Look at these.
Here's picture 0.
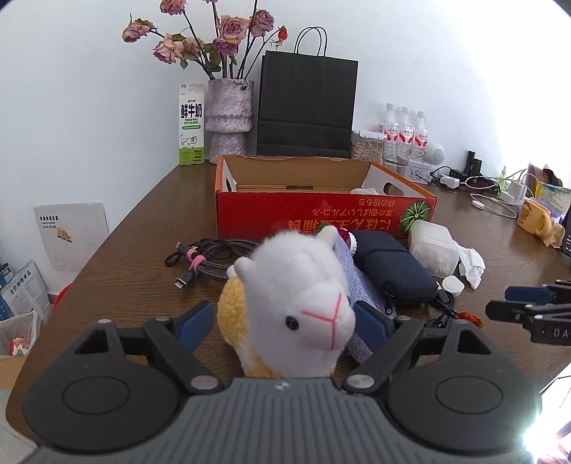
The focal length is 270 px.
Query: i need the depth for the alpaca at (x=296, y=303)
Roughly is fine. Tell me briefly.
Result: Approximately 11 centimetres.
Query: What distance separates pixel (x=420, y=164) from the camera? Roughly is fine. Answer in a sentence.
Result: The camera is 72 centimetres from pixel (x=420, y=164).
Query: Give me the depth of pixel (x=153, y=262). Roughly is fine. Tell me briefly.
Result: Around 29 centimetres.
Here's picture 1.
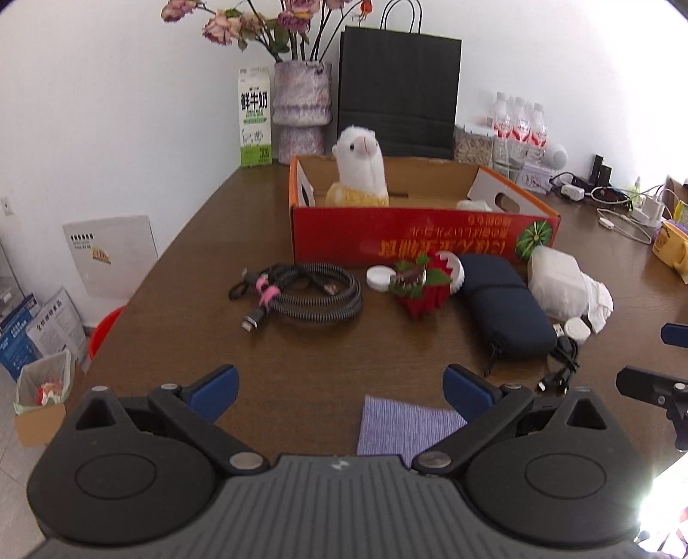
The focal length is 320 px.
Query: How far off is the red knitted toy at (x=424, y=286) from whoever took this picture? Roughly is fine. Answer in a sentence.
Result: The camera is 26 centimetres from the red knitted toy at (x=424, y=286).
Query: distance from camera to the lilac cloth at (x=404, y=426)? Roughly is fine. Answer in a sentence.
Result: I'd say 19 centimetres.
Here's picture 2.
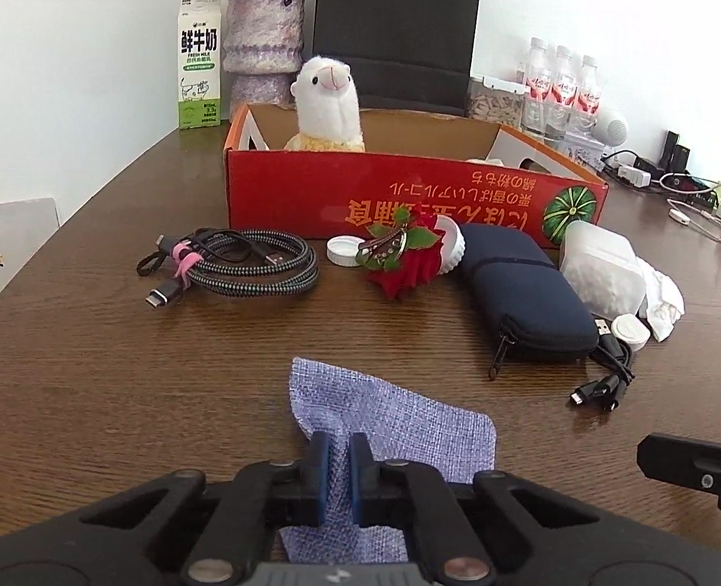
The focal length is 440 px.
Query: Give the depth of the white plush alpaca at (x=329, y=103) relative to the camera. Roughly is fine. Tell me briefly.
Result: Roughly 33 centimetres.
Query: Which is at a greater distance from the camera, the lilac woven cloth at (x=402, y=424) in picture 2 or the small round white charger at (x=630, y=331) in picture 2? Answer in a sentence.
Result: The small round white charger sits farther back.
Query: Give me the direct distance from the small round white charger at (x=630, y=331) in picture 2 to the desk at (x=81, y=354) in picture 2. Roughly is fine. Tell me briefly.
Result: 34 centimetres or so.
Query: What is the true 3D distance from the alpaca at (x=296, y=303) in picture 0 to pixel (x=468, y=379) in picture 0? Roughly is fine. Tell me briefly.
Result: 7 centimetres or so.
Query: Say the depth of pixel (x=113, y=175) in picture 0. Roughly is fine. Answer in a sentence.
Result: It's about 78 centimetres away.
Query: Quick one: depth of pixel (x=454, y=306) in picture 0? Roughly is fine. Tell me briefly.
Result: About 24 centimetres.
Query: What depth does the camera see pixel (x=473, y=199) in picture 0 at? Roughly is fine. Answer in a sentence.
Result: Pixel (x=473, y=199) in picture 0 sits about 67 centimetres away.
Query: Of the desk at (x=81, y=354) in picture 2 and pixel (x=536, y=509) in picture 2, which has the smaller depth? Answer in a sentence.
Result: That's pixel (x=536, y=509) in picture 2.
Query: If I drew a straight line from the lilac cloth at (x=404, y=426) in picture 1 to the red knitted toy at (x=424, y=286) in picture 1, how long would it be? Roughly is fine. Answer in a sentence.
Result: The distance is about 12 centimetres.
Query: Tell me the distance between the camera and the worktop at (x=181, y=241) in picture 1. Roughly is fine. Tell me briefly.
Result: Around 39 centimetres.
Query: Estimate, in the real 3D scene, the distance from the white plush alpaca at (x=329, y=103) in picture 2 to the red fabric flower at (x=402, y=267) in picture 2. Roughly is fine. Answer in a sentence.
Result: It comes to 16 centimetres.
